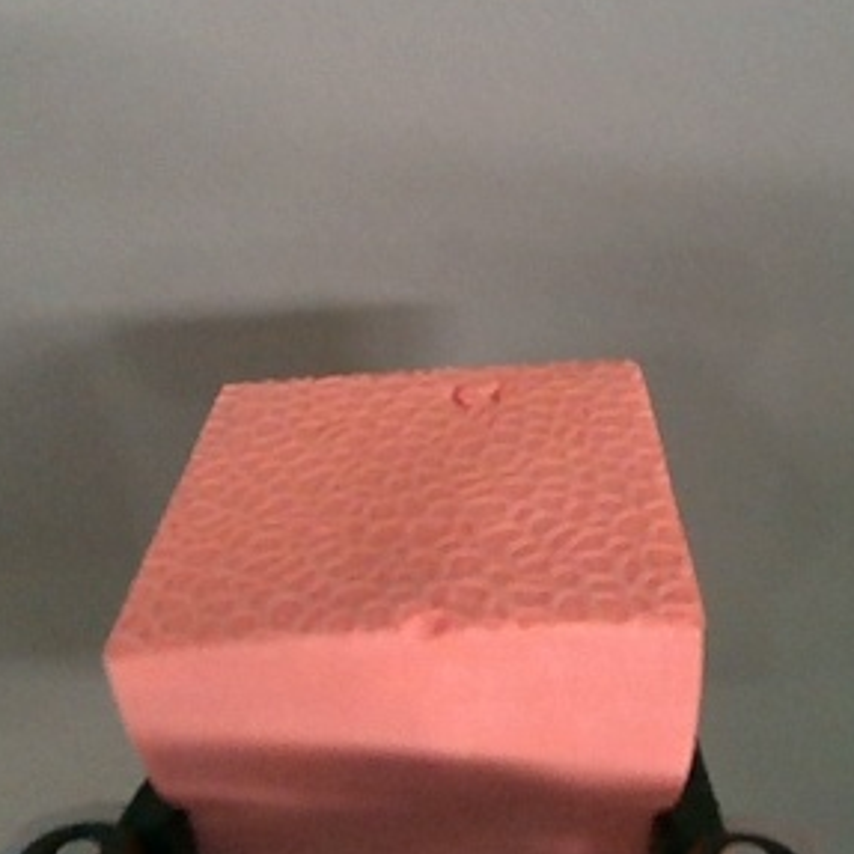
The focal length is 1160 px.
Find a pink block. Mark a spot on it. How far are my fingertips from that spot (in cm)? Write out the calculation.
Where the fingertips would meet: pixel (442, 790), depth ≈ 16.4 cm
Pink block: pixel (409, 638), depth ≈ 11.1 cm
Ahead = object depth − fingertip depth = 11.1 − 16.4 = -5.3 cm
Right of the fingertips ≈ 0.0 cm
Down from the fingertips ≈ -3.5 cm
Straight-line distance = √(ahead² + right² + down²) = √((-5.3)² + 0.0² + (-3.5)²) = 6.4 cm
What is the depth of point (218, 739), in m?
0.12
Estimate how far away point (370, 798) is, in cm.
12.1
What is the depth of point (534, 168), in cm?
21.8
